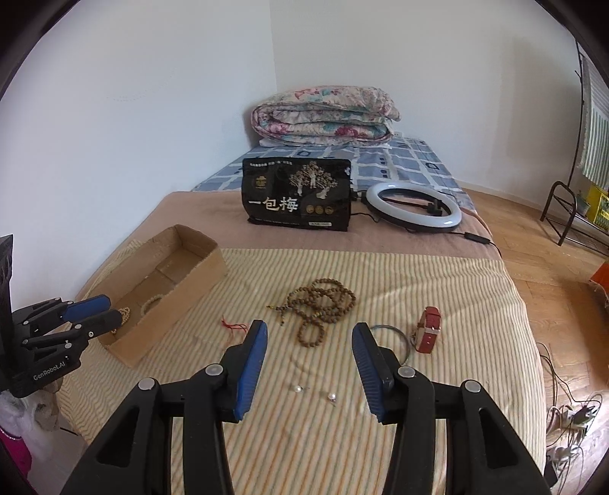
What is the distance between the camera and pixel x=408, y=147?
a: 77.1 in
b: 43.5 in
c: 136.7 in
b

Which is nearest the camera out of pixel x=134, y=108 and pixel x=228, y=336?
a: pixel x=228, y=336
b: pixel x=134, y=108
a

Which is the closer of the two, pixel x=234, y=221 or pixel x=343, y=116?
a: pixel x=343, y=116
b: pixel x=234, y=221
b

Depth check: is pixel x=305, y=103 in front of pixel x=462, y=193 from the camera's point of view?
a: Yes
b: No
b

